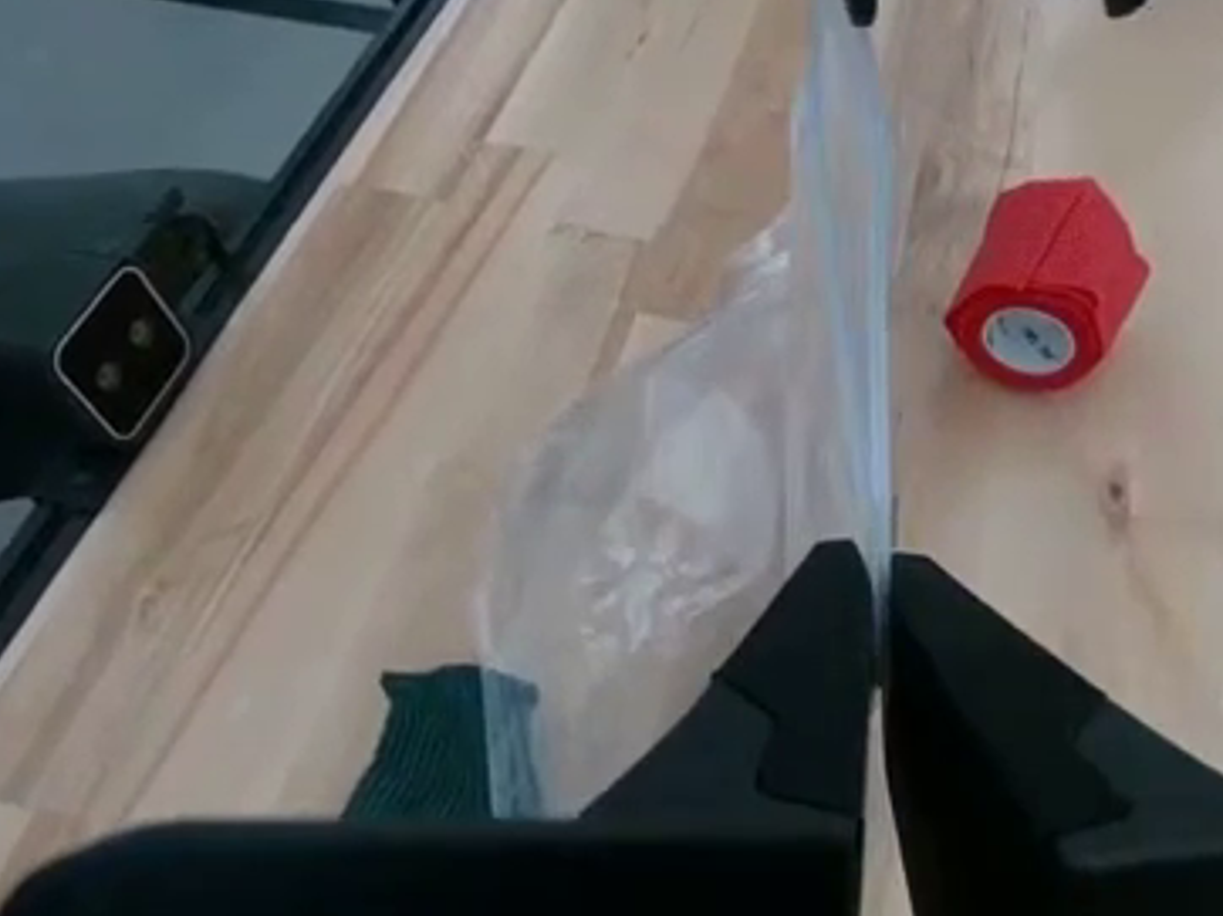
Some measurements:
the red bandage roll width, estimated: 5.0 centimeters
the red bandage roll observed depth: 33.3 centimeters
